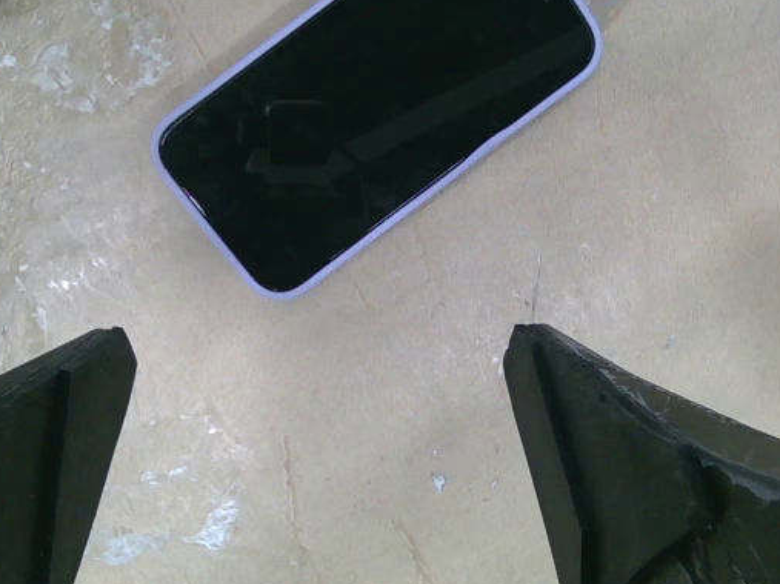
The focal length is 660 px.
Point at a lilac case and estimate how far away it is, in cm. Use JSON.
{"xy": [379, 96], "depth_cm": 22.3}
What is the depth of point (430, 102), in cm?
22.5
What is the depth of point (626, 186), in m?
0.250
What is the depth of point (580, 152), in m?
0.246
